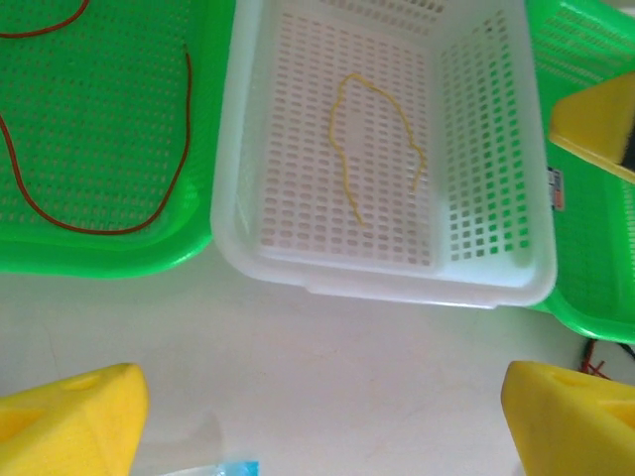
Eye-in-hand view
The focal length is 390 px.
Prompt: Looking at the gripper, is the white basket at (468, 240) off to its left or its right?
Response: Hmm, right.

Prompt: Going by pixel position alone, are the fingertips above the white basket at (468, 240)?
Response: No.

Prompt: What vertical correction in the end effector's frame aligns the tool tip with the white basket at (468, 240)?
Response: The TCP, moving up or down in gripper coordinates to center on the white basket at (468, 240), needs to go 89 mm down.

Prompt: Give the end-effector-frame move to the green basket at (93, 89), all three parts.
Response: Looks like 191 mm to the left, 43 mm up and 274 mm forward.

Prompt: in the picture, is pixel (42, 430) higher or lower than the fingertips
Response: Pixel (42, 430) is lower in the picture.

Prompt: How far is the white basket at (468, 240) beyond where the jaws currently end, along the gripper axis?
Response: 261 mm forward.

